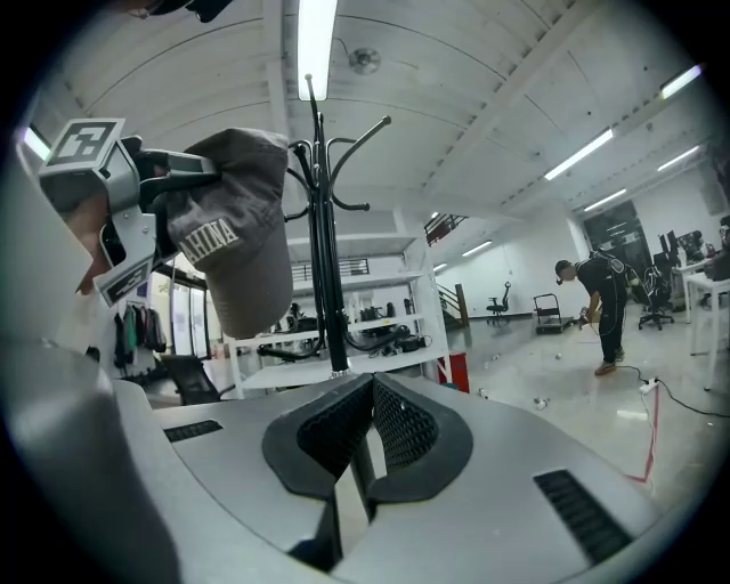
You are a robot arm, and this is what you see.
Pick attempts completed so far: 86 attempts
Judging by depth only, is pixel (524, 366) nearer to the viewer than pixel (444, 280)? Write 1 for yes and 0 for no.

1

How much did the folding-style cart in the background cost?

The photo can't show what the cart cost, so I can't tell.

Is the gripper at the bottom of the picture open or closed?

Its two black textured fingers are slightly open, with a narrow gap between them that closes toward the tips.

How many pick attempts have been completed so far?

86 attempts

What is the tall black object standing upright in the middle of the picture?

A coat stand

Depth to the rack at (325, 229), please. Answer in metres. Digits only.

0.31

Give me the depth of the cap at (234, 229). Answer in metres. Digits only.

0.13

